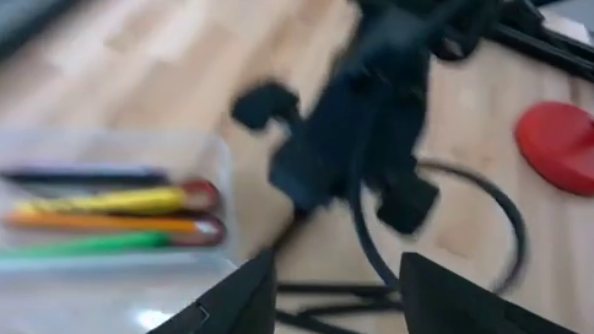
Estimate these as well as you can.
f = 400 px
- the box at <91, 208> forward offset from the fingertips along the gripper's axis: 255 mm
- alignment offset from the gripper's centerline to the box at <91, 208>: 213 mm left, 81 mm down
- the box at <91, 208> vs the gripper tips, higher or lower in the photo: higher
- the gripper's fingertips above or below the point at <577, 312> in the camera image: above
